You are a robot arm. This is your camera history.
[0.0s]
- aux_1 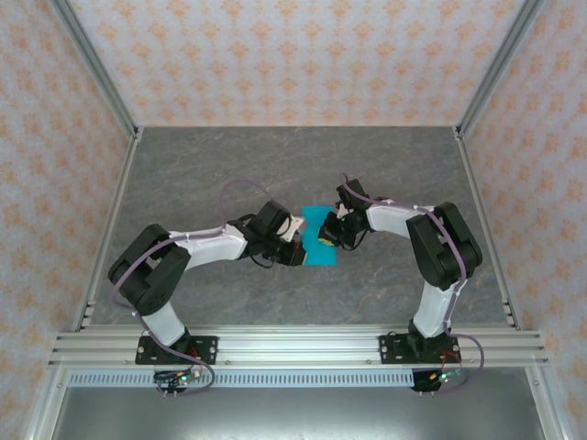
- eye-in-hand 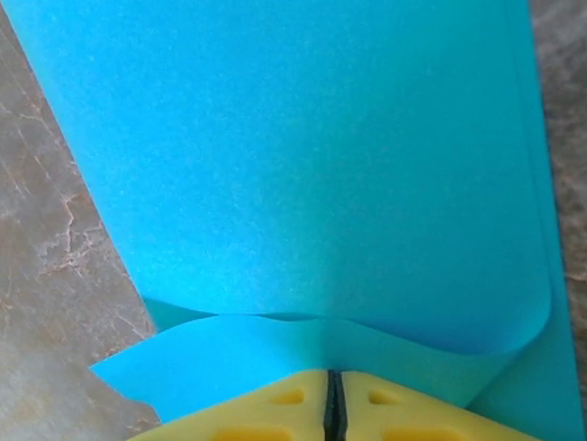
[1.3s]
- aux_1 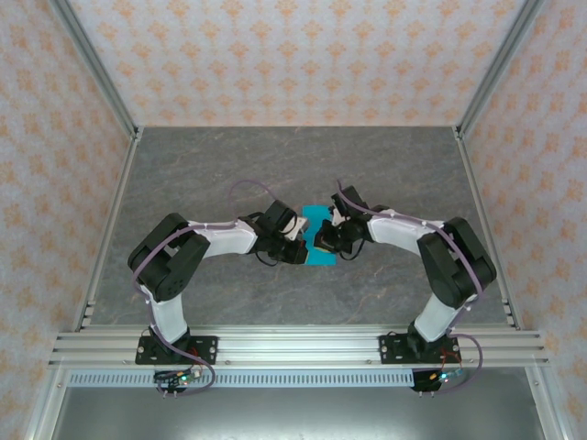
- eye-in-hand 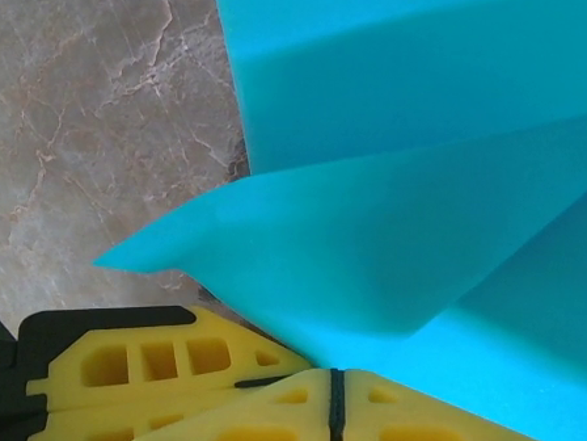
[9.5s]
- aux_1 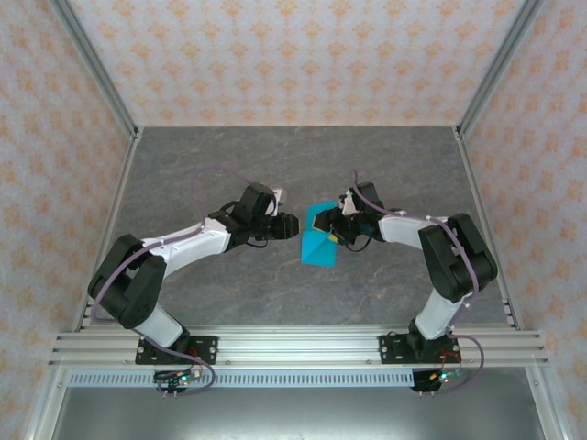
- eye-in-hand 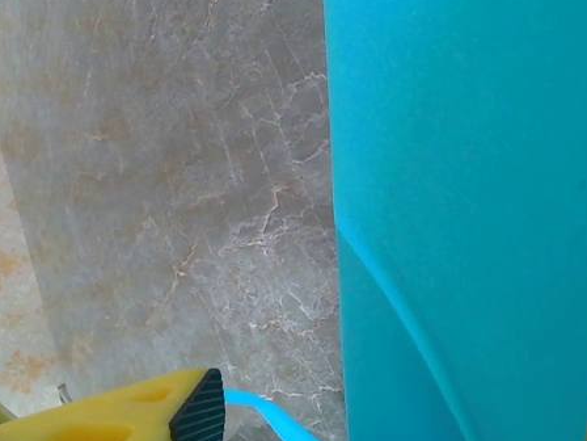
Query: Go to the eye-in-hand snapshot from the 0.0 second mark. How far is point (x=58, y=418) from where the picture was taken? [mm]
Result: 246
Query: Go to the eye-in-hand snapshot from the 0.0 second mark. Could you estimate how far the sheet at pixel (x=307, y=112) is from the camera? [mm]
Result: 71
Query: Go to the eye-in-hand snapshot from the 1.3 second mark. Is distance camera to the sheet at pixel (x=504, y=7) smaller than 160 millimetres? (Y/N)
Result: Y.
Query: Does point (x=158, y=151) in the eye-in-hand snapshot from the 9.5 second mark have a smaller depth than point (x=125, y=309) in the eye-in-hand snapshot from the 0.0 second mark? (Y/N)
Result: N.
